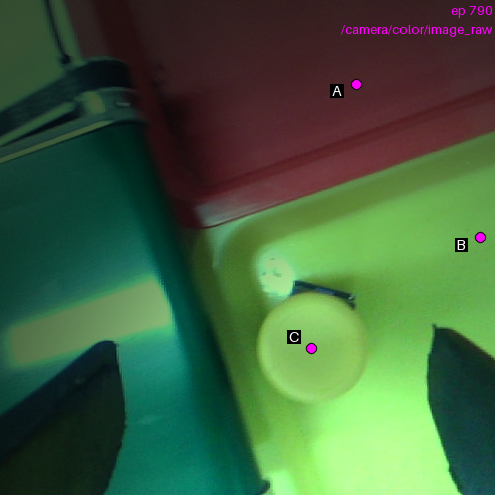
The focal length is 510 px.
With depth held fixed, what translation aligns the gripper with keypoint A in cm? 3.8 cm right; 5.3 cm up
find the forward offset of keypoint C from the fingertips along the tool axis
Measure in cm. Approximately 5.1 cm
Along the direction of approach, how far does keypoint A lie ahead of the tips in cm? Approximately 16.3 cm
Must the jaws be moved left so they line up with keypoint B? Nope
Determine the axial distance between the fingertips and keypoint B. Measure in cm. Approximately 13.2 cm
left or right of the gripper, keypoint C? Right
